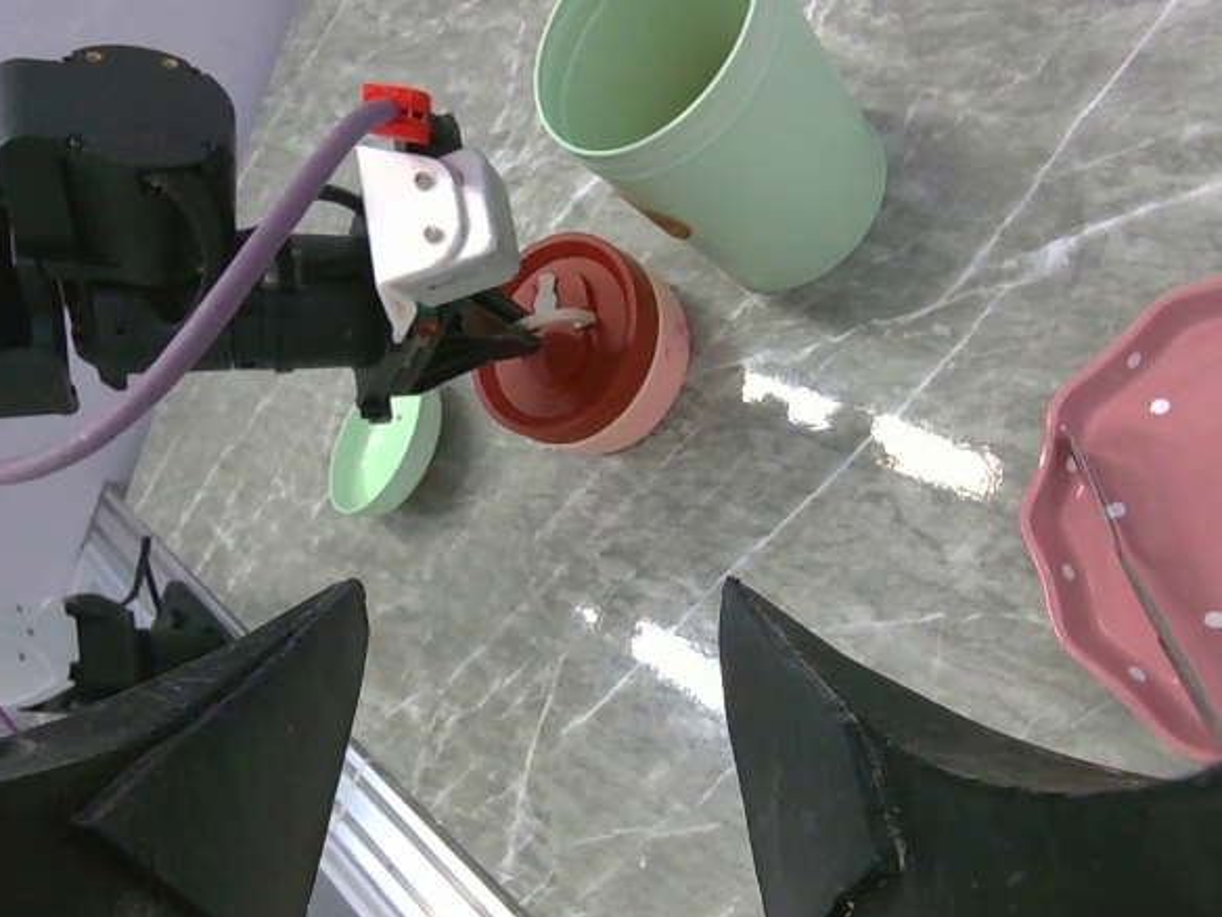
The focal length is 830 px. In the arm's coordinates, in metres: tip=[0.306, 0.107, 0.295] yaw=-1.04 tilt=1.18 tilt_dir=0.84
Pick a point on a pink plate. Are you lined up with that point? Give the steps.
Pink plate: pixel (1141, 409)
Spot straight below the gripper: (937, 638)
Gap right in the image ~ 0.087 m
Gap up in the image ~ 0.089 m
Image right, in the arm's axes = (cos(yaw), sin(yaw)) = (cos(-1.04), sin(-1.04)) = (0.506, -0.862)
Image up, in the arm's axes = (-sin(yaw), cos(yaw)) = (0.862, 0.506)
Move = gap right * image right + gap up * image up = 0.087 * (0.506, -0.862) + 0.089 * (0.862, 0.506) = (0.121, -0.030) m
New position = tip + move = (0.306, 0.107) + (0.121, -0.030) = (0.427, 0.077) m
Distance to move = sqrt(0.121**2 + (-0.030)**2) = 0.125 m
Lined up (within 0.02 m)? 0.125 >= 0.02, so no
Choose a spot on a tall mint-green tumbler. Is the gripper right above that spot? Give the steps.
Tall mint-green tumbler: pixel (712, 109)
Spot straight below the gripper: (937, 638)
Gap right in the image ~ -0.027 m
Gap up in the image ~ 0.191 m
Image right, in the arm's axes = (cos(yaw), sin(yaw)) = (cos(-1.04), sin(-1.04)) = (0.506, -0.862)
Image up, in the arm's axes = (-sin(yaw), cos(yaw)) = (0.862, 0.506)
Move = gap right * image right + gap up * image up = -0.027 * (0.506, -0.862) + 0.191 * (0.862, 0.506) = (0.151, 0.120) m
New position = tip + move = (0.306, 0.107) + (0.151, 0.120) = (0.457, 0.227) m
Distance to move = sqrt(0.151**2 + 0.120**2) = 0.193 m
Lined up (within 0.02 m)? 0.193 >= 0.02, so no
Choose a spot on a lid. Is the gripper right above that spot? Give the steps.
Lid: pixel (559, 396)
Spot straight below the gripper: (937, 638)
Gap right in the image ~ -0.169 m
Gap up in the image ~ 0.131 m
Image right, in the arm's axes = (cos(yaw), sin(yaw)) = (cos(-1.04), sin(-1.04)) = (0.506, -0.862)
Image up, in the arm's axes = (-sin(yaw), cos(yaw)) = (0.862, 0.506)
Move = gap right * image right + gap up * image up = -0.169 * (0.506, -0.862) + 0.131 * (0.862, 0.506) = (0.027, 0.212) m
New position = tip + move = (0.306, 0.107) + (0.027, 0.212) = (0.333, 0.319) m
Distance to move = sqrt(0.027**2 + 0.212**2) = 0.214 m
Lined up (within 0.02 m)? 0.214 >= 0.02, so no
